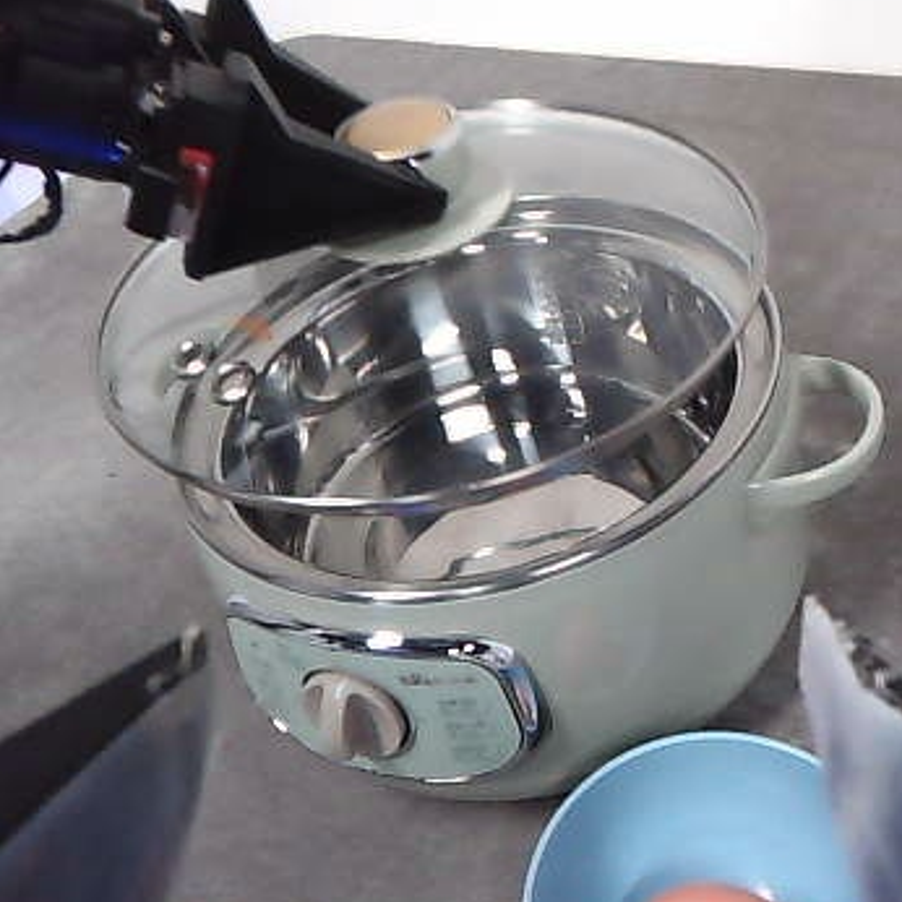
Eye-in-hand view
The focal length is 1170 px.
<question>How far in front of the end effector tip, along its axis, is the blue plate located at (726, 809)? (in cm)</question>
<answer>21.3</answer>
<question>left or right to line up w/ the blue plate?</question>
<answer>right</answer>
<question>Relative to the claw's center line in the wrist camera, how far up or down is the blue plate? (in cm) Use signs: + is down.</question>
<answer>19.2</answer>
